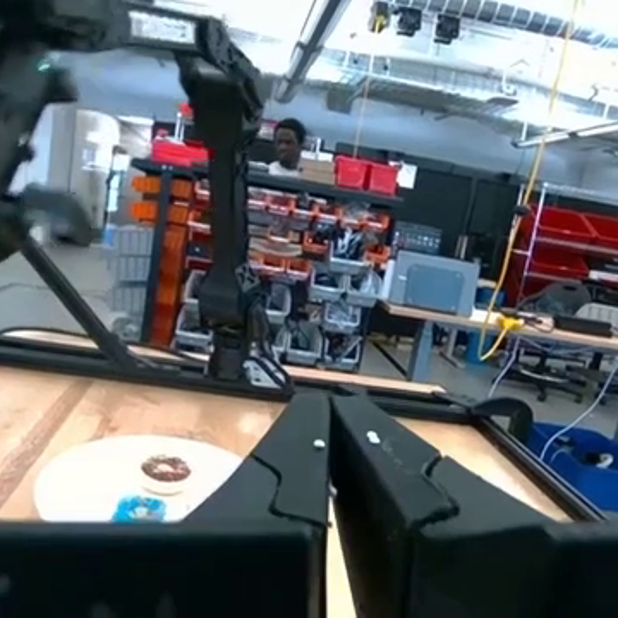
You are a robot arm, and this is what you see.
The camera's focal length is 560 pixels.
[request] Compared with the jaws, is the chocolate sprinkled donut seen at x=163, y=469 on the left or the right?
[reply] From what I can see, left.
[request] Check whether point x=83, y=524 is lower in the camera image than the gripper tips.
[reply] Yes.
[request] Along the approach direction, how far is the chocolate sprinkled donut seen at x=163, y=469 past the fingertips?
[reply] Roughly 12.6 inches ahead of the tips.
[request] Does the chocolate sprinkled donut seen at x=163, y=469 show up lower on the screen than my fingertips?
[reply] Yes.
